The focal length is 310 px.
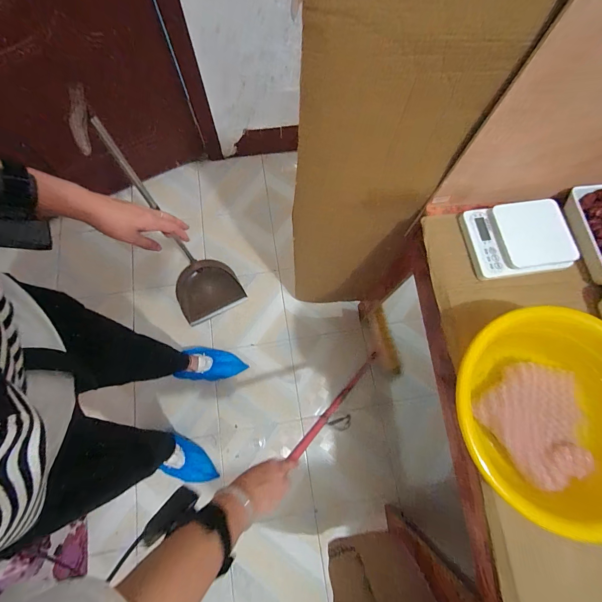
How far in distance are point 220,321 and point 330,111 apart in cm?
97.4

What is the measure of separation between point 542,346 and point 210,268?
3.578 ft

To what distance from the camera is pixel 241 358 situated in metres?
1.223

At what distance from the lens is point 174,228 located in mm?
503

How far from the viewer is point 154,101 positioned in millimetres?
1192

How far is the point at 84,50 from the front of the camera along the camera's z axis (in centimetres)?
103.5

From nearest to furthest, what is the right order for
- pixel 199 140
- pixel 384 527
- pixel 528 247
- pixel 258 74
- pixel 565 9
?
1. pixel 565 9
2. pixel 528 247
3. pixel 384 527
4. pixel 258 74
5. pixel 199 140

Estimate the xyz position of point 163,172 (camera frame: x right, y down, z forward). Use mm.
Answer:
(-625, -582, 1402)

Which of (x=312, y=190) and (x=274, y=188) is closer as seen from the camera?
(x=312, y=190)

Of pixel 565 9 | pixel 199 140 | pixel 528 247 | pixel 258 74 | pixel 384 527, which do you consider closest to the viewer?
pixel 565 9

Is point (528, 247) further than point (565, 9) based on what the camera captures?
Yes

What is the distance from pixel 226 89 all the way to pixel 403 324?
119.6cm

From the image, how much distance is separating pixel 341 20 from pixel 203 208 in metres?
1.188

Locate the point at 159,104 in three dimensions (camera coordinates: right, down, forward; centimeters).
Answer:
(-55.2, -76.5, 120.3)

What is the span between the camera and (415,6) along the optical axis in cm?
29.1

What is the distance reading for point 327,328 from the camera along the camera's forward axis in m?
1.254

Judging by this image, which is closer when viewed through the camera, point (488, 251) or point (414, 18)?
point (414, 18)

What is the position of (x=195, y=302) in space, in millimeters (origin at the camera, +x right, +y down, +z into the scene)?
(-433, 5, 1264)

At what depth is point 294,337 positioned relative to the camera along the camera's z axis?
4.115 ft

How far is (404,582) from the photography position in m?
0.826

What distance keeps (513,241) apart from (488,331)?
20.9cm

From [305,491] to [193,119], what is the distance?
151.9 centimetres

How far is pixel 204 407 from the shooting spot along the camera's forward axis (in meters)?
1.183
